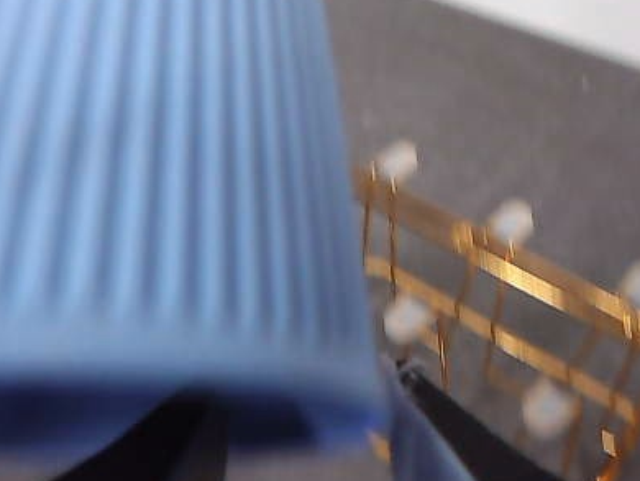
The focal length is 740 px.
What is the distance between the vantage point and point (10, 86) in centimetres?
9.9

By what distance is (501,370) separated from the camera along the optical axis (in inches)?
20.66

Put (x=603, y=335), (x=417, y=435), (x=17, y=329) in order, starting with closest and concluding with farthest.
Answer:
(x=17, y=329) → (x=417, y=435) → (x=603, y=335)

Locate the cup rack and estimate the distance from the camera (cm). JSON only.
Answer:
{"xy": [521, 307], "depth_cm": 55.9}

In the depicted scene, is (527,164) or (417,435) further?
(527,164)

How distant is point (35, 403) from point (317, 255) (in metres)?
0.073

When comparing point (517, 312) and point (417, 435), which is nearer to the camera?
point (417, 435)

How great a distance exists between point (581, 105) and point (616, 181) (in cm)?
10.2

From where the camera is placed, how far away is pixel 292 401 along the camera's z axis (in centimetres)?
12.1

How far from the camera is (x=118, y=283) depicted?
0.090m

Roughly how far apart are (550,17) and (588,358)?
1.302ft

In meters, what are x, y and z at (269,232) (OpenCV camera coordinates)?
(-0.007, -0.001, 0.103)

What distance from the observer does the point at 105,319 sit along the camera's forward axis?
88 mm

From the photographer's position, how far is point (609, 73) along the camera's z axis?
730 mm

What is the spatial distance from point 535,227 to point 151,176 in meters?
0.546

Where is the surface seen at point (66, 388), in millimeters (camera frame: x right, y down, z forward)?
(-49, 29, 144)

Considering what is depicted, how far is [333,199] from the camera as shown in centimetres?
11.9

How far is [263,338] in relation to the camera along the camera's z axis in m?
0.096
